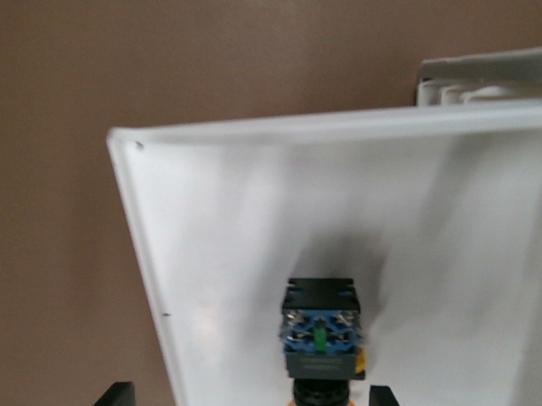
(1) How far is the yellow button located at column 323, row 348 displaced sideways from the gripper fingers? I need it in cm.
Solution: Right 3.1 centimeters
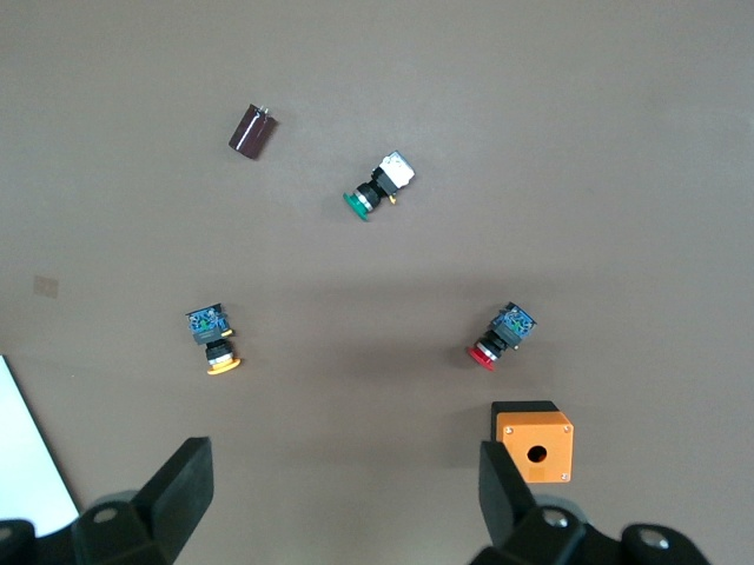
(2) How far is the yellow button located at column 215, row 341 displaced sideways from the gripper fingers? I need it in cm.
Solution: Left 17.9 centimeters
